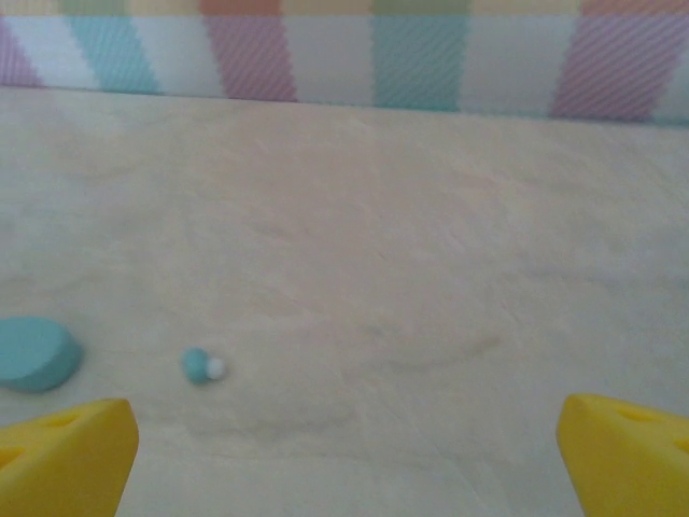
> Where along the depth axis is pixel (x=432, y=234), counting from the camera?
30.9 centimetres
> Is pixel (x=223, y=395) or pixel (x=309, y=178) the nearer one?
pixel (x=223, y=395)
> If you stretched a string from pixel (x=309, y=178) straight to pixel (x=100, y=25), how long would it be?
32.0 centimetres
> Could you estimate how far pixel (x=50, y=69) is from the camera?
52.6 centimetres
